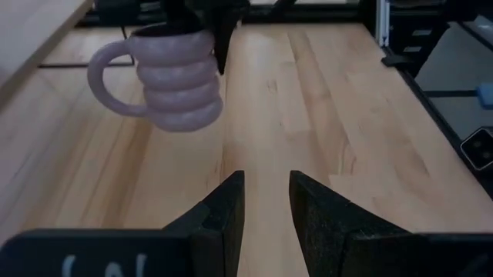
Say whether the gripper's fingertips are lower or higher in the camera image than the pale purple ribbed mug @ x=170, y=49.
lower
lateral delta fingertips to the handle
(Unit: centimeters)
12.7 cm left
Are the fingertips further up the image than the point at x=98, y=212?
yes
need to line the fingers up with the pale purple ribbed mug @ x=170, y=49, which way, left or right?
left
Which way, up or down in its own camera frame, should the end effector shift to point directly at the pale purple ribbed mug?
up
